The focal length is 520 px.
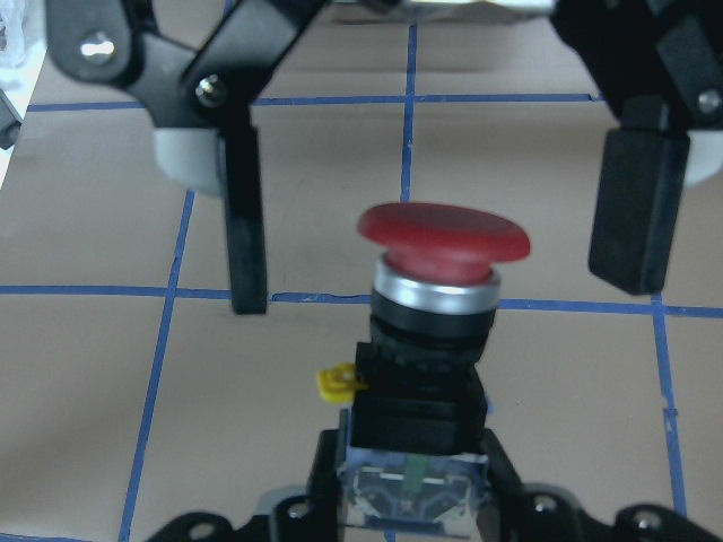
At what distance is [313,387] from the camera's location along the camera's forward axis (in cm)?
49.5

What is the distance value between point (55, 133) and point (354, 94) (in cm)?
36.4

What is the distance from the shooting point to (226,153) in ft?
0.362

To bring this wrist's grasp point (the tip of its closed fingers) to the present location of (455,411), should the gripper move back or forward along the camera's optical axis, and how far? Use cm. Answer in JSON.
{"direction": "back", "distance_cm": 4.3}

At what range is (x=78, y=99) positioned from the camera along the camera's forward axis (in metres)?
0.645

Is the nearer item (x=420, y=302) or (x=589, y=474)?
(x=420, y=302)

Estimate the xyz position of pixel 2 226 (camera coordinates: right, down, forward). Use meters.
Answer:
(-0.414, -0.050, 0.593)

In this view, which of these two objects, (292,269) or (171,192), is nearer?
(292,269)

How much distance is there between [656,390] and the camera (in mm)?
464

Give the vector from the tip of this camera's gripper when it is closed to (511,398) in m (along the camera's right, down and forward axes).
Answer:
(0.119, 0.058, 0.314)

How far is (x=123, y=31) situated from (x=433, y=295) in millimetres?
80

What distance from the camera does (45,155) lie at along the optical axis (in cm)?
62.0

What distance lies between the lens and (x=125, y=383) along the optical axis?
0.516 m

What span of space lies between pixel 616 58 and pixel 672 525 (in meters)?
0.102

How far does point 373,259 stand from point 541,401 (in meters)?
0.208

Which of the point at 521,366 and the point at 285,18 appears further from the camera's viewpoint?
the point at 521,366

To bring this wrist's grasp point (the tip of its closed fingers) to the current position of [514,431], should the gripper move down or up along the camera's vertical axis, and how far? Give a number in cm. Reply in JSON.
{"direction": "down", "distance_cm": 8.5}

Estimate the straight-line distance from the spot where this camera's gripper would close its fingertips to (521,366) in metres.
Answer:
0.349

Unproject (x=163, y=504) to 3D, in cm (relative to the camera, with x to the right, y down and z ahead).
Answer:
(-18.5, 21.3, 47.4)

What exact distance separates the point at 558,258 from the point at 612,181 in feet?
1.300

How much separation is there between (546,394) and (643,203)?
1.241 ft

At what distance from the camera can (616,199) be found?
0.137 m

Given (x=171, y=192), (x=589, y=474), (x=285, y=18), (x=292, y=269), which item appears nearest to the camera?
(x=285, y=18)

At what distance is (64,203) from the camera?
594mm

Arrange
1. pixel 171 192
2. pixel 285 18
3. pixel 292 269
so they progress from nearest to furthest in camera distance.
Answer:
pixel 285 18 < pixel 292 269 < pixel 171 192

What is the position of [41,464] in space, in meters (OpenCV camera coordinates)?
(-0.311, 0.186, 0.497)

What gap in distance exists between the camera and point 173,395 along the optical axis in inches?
19.96
